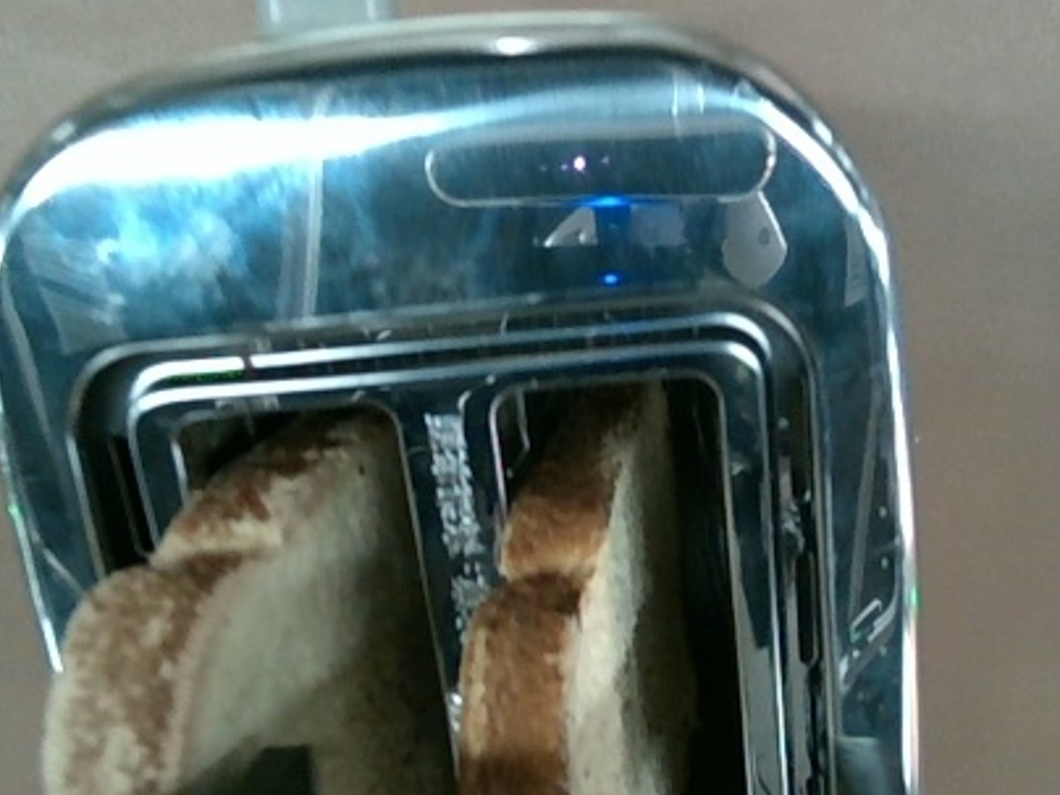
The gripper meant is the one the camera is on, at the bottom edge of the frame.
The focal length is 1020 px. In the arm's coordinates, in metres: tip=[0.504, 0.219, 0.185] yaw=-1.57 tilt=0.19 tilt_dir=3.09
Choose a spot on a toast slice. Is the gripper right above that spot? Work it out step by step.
Toast slice: pixel (575, 683)
Spot straight below the gripper: (576, 775)
Error right in the picture: about 0.002 m
Error up in the picture: about 0.026 m
Picture right, in the arm's axes = (cos(yaw), sin(yaw)) = (cos(-1.57), sin(-1.57)) = (0.001, -1.000)
Picture up, in the arm's axes = (-sin(yaw), cos(yaw)) = (1.000, 0.001)
Move = error right * picture right + error up * picture up = 0.002 * (0.001, -1.000) + 0.026 * (1.000, 0.001) = (0.026, -0.002) m
Goal = tip + move = (0.504, 0.219) + (0.026, -0.002) = (0.530, 0.217) m
Length of the move = sqrt(0.026^2 + (-0.002)^2) = 0.026 m
Lined up (within 0.02 m)? 0.026 >= 0.02, so no
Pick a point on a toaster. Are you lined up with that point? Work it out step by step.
Toaster: pixel (442, 224)
Spot straight below the gripper: (576, 775)
Error right in the picture: about -0.018 m
Error up in the picture: about 0.087 m
Picture right, in the arm's axes = (cos(yaw), sin(yaw)) = (cos(-1.57), sin(-1.57)) = (0.001, -1.000)
Picture up, in the arm's axes = (-sin(yaw), cos(yaw)) = (1.000, 0.001)
Move = error right * picture right + error up * picture up = -0.018 * (0.001, -1.000) + 0.087 * (1.000, 0.001) = (0.087, 0.018) m
Goal = tip + move = (0.504, 0.219) + (0.087, 0.018) = (0.591, 0.237) m
Length of the move = sqrt(0.087^2 + 0.018^2) = 0.089 m
Lined up (within 0.02 m)? 0.089 >= 0.02, so no
